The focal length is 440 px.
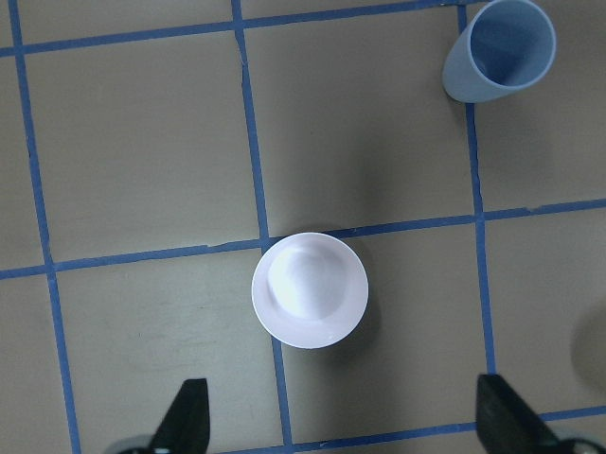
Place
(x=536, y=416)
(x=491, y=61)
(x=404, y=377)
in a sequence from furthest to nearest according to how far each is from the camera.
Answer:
(x=404, y=377), (x=491, y=61), (x=536, y=416)

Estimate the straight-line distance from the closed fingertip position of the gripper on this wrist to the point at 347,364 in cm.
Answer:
35.3

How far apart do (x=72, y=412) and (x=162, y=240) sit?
223 mm

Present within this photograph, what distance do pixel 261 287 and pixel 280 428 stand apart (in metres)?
0.17

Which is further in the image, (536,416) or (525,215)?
(525,215)

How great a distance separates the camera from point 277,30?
47.7cm

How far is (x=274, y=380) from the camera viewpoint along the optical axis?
499 mm

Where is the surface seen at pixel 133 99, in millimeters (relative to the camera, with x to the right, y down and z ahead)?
(-187, -141, 479)

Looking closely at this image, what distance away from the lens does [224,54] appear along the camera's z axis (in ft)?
1.57

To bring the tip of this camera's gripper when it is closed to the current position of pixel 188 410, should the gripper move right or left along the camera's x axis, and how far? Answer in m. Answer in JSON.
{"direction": "left", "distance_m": 0.045}

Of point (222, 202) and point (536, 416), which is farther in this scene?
point (222, 202)

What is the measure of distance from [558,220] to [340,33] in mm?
320

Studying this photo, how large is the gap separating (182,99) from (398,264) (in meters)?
0.30

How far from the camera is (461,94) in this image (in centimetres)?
45.5

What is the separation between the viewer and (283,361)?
0.50 meters

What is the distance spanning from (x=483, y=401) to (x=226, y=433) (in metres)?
0.43

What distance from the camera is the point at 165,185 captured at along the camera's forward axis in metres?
0.48

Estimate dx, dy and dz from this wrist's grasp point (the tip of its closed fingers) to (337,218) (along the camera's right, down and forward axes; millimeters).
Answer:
(23, -69, 329)

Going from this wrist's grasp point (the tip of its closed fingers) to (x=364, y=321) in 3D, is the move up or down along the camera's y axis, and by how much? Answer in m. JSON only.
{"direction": "down", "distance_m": 0.047}

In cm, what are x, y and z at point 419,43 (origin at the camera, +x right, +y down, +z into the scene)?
(12.5, -20.3, 48.1)

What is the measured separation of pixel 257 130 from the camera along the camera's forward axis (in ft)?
1.58

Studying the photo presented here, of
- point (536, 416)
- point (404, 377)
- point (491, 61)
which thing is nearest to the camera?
point (536, 416)

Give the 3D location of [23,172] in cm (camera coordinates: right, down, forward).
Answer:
(-31.1, -6.2, 48.2)

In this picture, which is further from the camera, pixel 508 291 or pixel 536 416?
pixel 508 291

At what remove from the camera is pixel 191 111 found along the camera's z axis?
18.93 inches

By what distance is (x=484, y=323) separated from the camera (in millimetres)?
498

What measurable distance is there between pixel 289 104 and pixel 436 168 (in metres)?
0.18
